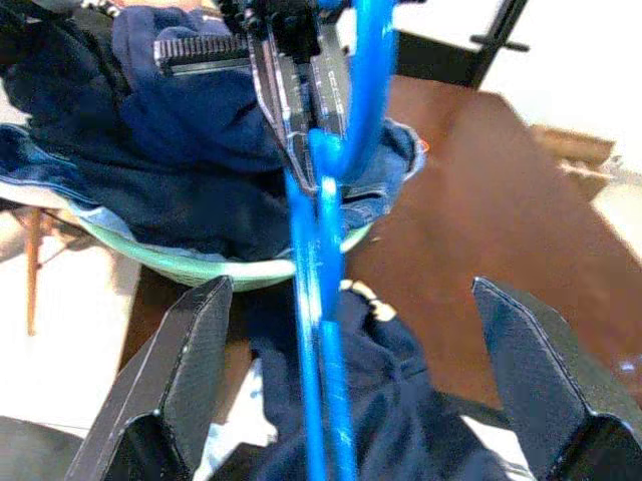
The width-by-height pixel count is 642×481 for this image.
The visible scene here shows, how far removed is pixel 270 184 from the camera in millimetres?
313

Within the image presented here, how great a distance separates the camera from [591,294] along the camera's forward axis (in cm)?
50.0

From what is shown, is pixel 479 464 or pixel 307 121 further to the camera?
pixel 479 464

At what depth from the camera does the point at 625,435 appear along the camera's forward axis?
6.5 centimetres

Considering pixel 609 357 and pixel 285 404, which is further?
pixel 609 357

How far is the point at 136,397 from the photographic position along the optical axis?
0.07 m

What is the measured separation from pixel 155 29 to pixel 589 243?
0.60 meters

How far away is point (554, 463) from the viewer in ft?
0.25

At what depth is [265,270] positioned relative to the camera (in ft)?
0.97

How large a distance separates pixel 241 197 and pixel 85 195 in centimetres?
10.5

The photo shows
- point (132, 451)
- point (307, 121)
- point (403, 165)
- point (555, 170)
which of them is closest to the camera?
point (132, 451)

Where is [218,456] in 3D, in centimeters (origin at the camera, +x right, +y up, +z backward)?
(-7.0, -15.1, -27.5)

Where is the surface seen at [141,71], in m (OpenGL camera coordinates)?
(-0.124, 0.113, -0.280)

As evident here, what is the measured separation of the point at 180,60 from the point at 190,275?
0.14m

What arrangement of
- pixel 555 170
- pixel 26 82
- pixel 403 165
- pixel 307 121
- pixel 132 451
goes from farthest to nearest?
pixel 555 170, pixel 403 165, pixel 26 82, pixel 307 121, pixel 132 451

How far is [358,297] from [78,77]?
0.932ft

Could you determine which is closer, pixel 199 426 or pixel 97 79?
pixel 199 426

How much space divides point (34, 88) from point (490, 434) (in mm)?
427

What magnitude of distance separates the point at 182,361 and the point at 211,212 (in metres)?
0.22

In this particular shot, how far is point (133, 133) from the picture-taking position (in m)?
0.28

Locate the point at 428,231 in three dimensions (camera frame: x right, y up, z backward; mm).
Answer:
(140, 3, -529)

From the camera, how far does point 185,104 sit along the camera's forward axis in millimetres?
264

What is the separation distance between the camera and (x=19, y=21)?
0.26 metres
